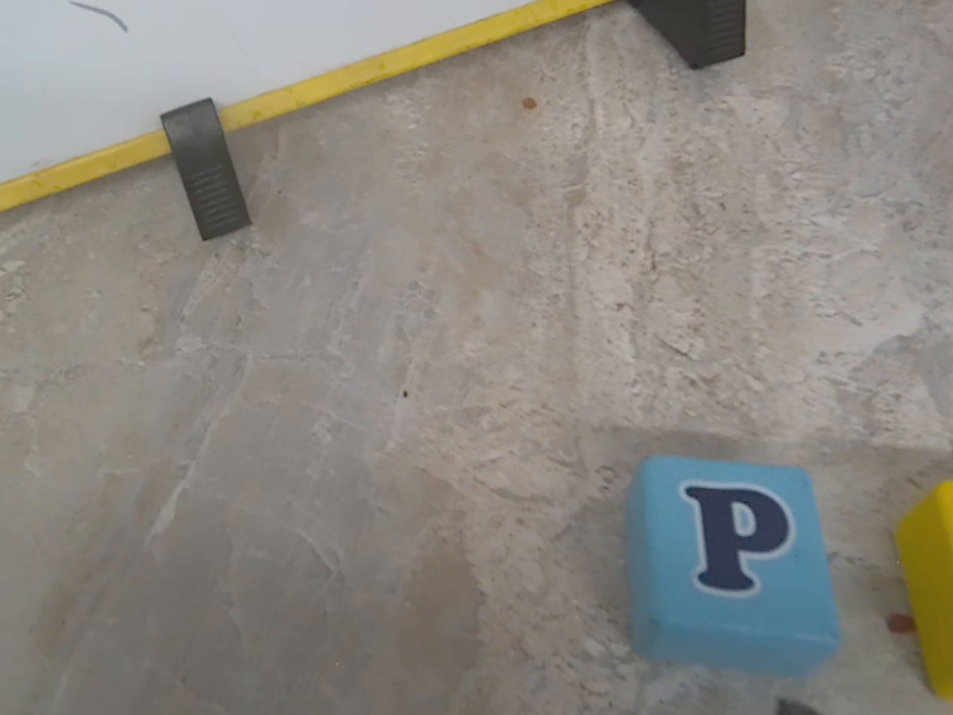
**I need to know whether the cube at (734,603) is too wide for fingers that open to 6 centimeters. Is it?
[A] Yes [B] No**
[B] No

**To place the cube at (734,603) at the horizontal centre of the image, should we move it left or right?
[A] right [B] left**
[B] left

